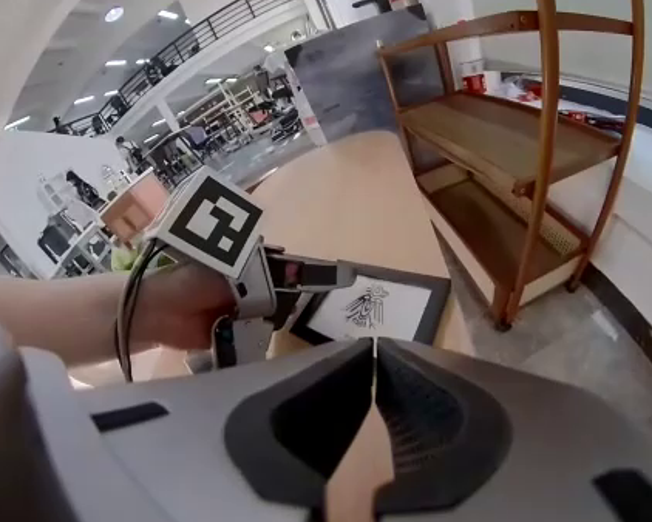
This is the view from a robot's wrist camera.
> is point (502, 288) more distant from the lens than point (356, 82)
[A] Yes [B] No
B
> Work out which of point (493, 203) and point (413, 13) is closer to the camera.
[A] point (493, 203) [B] point (413, 13)
B
> From the camera's viewpoint, is point (589, 212) closer in than point (464, 295)?
[A] No [B] Yes
B
